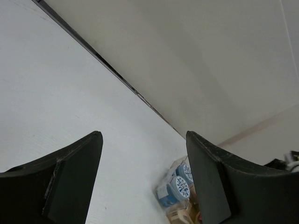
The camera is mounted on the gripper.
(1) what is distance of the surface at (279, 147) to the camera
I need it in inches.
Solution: The depth is 32 in.
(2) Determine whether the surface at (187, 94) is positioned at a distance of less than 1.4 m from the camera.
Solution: Yes.
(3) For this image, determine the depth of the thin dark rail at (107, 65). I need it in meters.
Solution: Its depth is about 0.68 m.
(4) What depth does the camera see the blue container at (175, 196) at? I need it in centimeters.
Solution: It's roughly 48 cm from the lens.
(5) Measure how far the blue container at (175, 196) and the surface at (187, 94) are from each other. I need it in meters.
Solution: That's roughly 0.44 m.
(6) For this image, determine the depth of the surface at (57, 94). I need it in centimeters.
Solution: It's 41 cm away.
